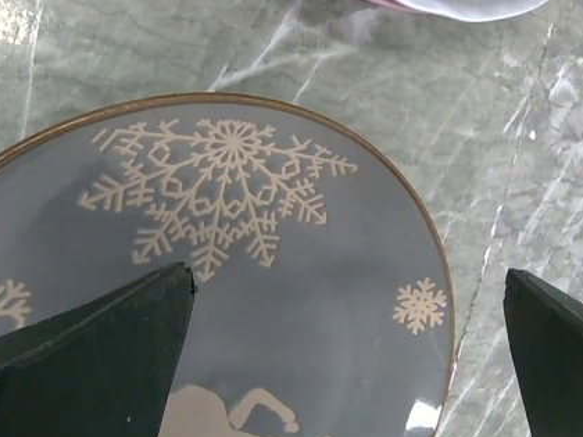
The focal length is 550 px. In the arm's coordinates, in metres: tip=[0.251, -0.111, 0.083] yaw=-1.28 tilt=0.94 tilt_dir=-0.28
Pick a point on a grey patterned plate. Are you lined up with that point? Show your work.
Grey patterned plate: pixel (232, 296)
Going straight down, the gripper lands at: (251, 243)
Error right in the picture ≈ -0.007 m
Error up in the picture ≈ -0.020 m
Picture right, in the arm's axes = (cos(yaw), sin(yaw)) = (cos(-1.28), sin(-1.28)) = (0.287, -0.958)
Picture up, in the arm's axes = (-sin(yaw), cos(yaw)) = (0.958, 0.287)
Move = error right * picture right + error up * picture up = -0.007 * (0.287, -0.958) + (-0.020) * (0.958, 0.287) = (-0.021, 0.001) m
New position = tip + move = (0.251, -0.111) + (-0.021, 0.001) = (0.230, -0.110) m
Distance to move = sqrt((-0.021)^2 + 0.001^2) = 0.021 m
Lined up (within 0.02 m)? 0.021 >= 0.02, so no
